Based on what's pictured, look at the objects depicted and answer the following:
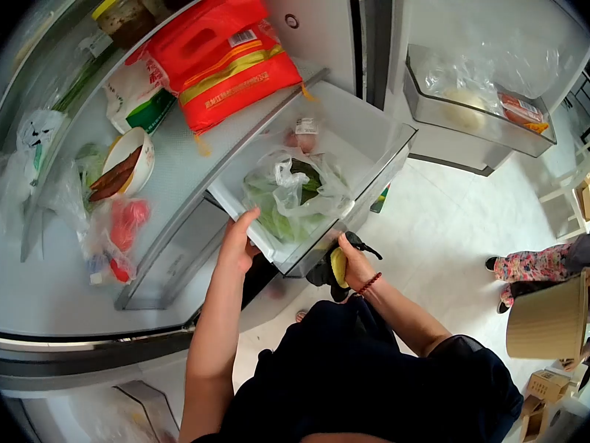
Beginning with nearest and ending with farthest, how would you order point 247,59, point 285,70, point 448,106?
1. point 448,106
2. point 247,59
3. point 285,70

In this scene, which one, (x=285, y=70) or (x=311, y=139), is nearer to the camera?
(x=285, y=70)

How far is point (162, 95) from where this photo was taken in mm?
438

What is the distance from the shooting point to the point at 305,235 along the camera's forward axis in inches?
18.58

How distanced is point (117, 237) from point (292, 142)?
46.0 centimetres

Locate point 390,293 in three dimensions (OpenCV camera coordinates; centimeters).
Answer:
(18.8, 14.2, 40.5)

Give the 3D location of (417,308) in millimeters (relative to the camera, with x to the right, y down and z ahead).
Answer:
(234, 167, 369)

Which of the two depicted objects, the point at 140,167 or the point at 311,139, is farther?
the point at 311,139

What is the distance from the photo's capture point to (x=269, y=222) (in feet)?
1.682

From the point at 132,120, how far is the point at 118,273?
1.218 feet

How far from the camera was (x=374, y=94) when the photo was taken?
15.71 inches

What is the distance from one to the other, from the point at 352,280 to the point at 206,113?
0.449 metres

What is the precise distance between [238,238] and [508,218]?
77.94 inches

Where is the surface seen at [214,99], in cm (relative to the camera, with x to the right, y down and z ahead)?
(-14.9, -22.5, 35.8)

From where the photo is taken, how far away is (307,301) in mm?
1475

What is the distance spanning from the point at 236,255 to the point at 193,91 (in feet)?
1.034

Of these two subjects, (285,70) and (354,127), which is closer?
(285,70)

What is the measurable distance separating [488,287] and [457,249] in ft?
1.371

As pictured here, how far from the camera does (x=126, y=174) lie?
394 millimetres

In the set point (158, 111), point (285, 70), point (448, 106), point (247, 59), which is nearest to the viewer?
point (448, 106)

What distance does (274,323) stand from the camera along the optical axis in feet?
4.475

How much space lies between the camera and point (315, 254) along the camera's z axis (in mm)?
472

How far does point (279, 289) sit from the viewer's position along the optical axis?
1.398 meters
